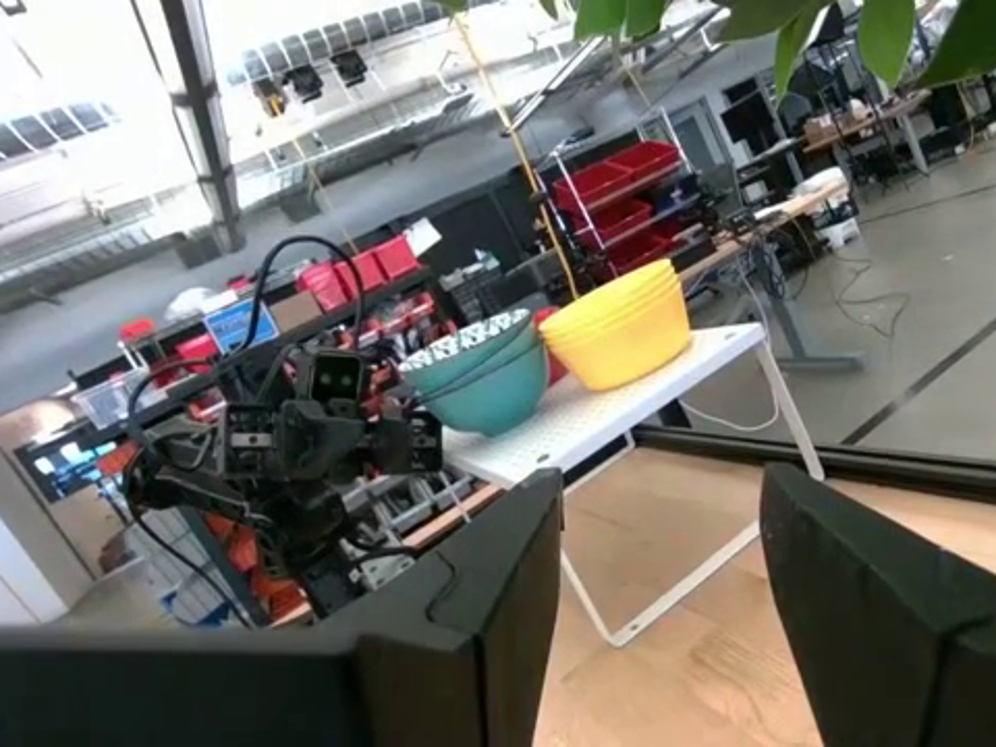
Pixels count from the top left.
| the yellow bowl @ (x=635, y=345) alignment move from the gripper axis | 22 millimetres right / 97 millimetres down. |
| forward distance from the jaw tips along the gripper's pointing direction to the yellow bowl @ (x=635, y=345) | 380 millimetres. |
